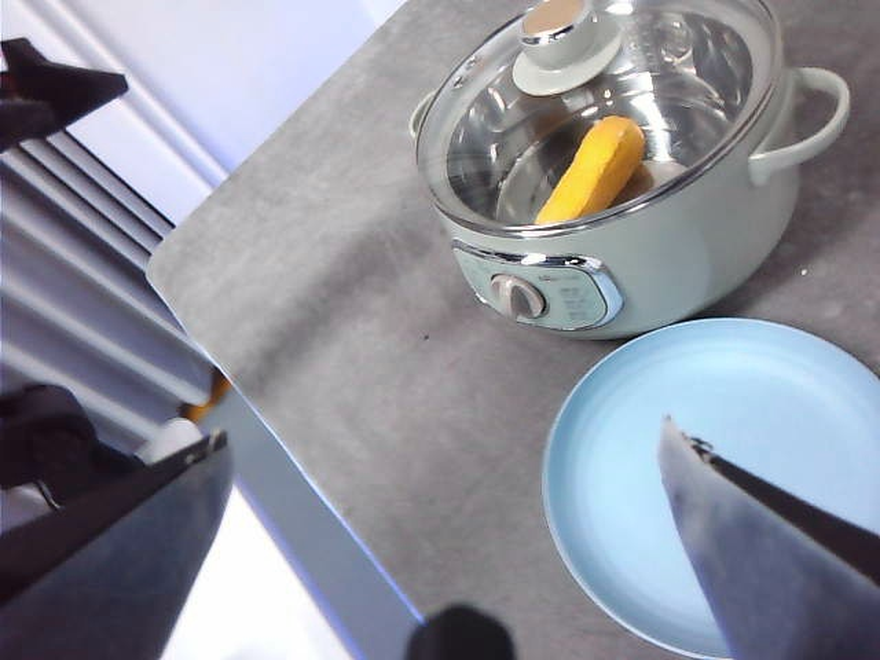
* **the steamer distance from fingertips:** 296 mm.
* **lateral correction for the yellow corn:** Right.
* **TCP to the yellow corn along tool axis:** 339 mm.
